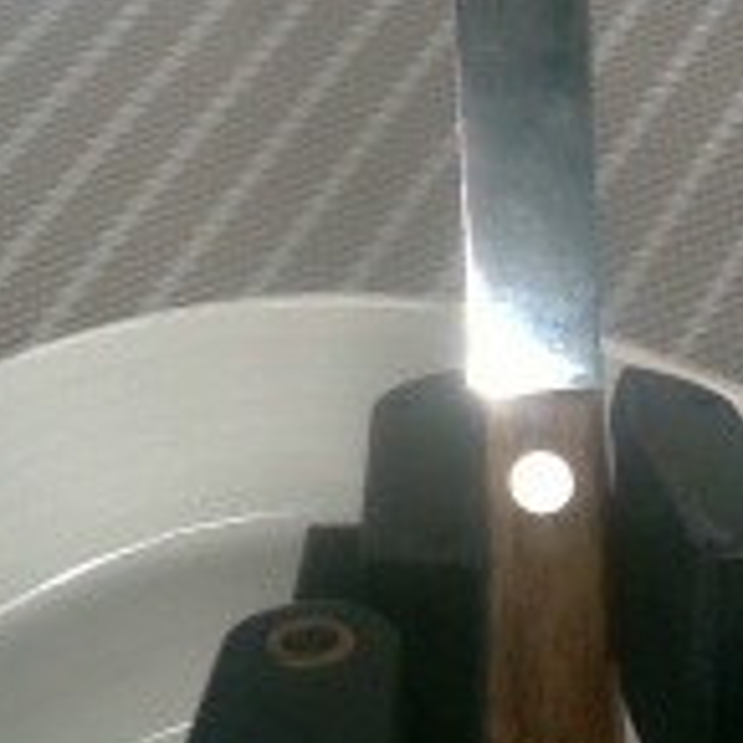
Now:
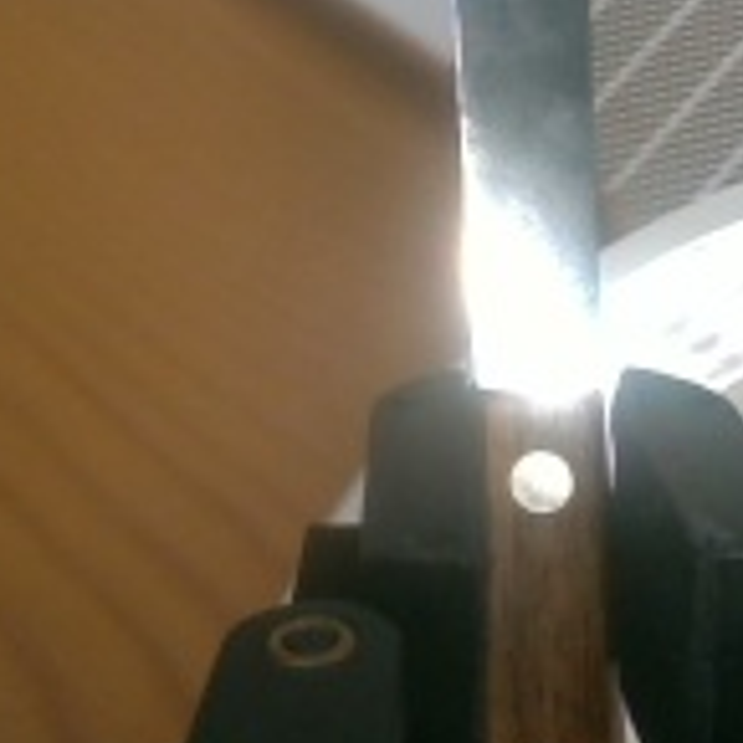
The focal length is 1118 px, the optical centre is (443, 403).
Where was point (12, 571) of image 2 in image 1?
out of view
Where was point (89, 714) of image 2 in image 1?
out of view
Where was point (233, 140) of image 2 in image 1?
out of view
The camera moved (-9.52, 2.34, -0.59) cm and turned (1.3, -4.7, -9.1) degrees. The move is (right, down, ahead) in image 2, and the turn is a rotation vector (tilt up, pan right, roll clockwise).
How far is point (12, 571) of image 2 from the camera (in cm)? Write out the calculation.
Match in image 1: out of view, so can't triangulate
Depth ≈ 17.2 cm
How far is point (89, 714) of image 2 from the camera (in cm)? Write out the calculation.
Match in image 1: out of view, so can't triangulate
Depth ≈ 16.4 cm
